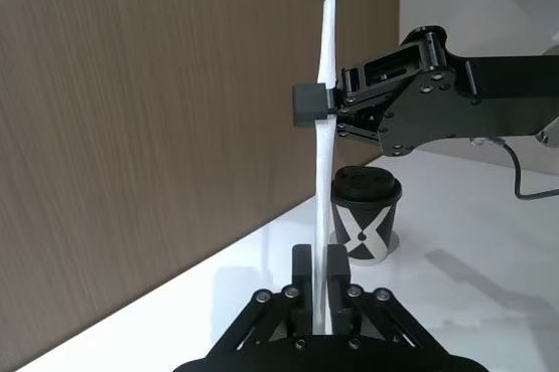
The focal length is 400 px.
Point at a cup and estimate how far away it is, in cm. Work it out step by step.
Location: (367, 221)
Opposite edges: (366, 167), (366, 263)
Size in the image = 263 - 167 = 96 px
True size: about 12.0 cm
Depth = focal length * true size / size in the image = 400 * 12.0 / 96 = 50.0 cm
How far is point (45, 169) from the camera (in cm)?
35.7
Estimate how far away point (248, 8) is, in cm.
49.4
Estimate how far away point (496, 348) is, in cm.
36.9
